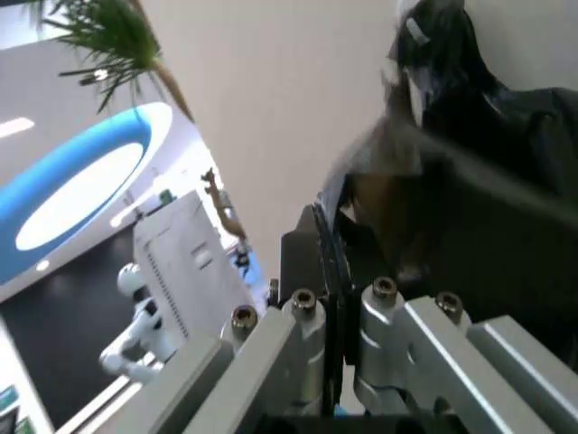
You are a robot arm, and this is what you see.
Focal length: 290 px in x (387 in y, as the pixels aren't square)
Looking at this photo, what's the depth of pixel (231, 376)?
It's 66 mm away.

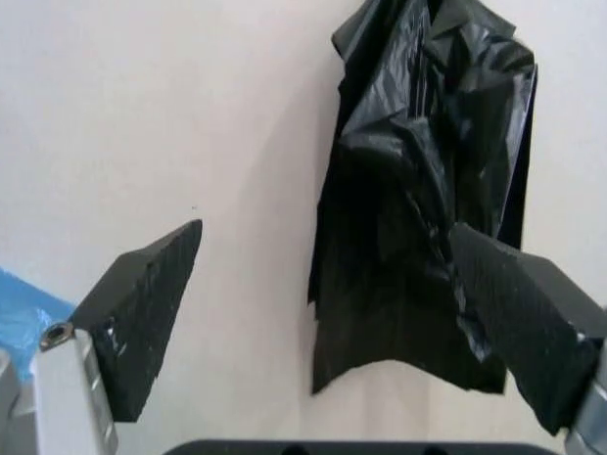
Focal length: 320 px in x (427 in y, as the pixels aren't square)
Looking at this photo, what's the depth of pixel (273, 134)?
It's 442 mm away.

